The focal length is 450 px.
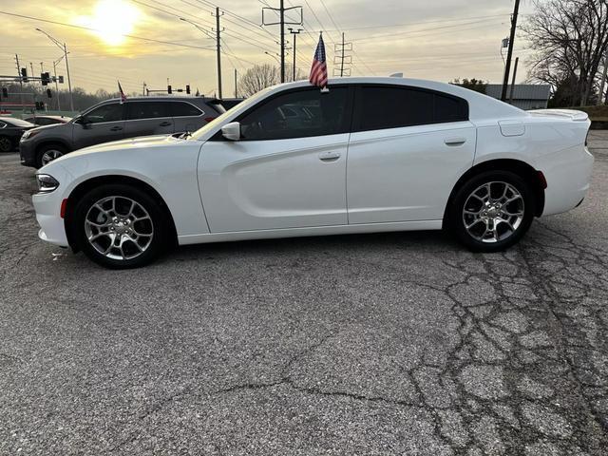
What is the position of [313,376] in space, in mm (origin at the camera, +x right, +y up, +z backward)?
(55, -819, -2492)

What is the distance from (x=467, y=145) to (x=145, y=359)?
323 centimetres

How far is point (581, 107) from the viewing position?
36.3 m

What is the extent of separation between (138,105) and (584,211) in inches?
343

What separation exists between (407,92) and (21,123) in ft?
55.9

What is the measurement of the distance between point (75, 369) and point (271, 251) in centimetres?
223

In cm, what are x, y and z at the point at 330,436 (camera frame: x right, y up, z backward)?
(12, -94, -205)

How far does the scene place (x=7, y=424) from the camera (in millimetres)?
2158

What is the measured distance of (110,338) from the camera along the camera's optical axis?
295 cm

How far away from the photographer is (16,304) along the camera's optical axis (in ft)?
11.4

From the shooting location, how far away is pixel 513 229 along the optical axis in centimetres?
438

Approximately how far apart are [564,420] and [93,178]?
3.86 metres

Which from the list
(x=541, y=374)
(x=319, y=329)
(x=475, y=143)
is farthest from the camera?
(x=475, y=143)

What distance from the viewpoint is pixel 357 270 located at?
4.02m

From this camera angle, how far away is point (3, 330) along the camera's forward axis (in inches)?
121

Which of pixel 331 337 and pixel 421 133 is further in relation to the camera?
pixel 421 133

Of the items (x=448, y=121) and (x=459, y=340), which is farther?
(x=448, y=121)

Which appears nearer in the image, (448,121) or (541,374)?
(541,374)

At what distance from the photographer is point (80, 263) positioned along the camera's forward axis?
4.32 metres

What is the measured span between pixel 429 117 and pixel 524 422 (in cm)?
289

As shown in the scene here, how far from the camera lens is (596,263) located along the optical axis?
406 centimetres

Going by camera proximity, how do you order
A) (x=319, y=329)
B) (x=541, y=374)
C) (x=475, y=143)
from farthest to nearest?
1. (x=475, y=143)
2. (x=319, y=329)
3. (x=541, y=374)

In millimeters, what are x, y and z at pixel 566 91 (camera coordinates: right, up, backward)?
(35271, 18305, -60781)
